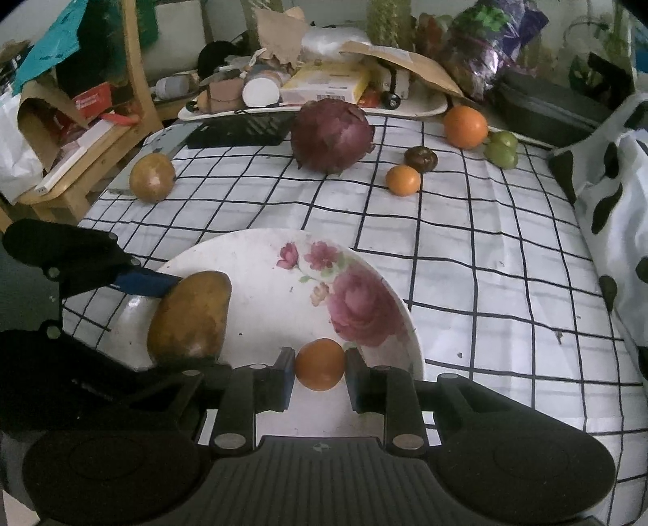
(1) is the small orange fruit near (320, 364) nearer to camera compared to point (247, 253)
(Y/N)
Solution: Y
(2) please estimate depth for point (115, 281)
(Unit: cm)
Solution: about 15.4 centimeters
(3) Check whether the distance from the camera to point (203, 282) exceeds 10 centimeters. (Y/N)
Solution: Y
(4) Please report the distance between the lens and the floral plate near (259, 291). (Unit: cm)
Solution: about 21.2 centimeters
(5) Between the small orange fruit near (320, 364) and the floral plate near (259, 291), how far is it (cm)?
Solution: about 9.2 centimeters
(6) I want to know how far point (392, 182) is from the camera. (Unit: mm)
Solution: about 255 millimeters
